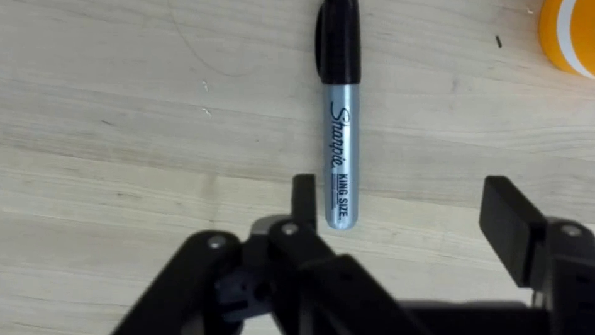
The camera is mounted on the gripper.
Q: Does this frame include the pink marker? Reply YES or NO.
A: NO
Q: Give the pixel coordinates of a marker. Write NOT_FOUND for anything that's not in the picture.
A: (342, 109)
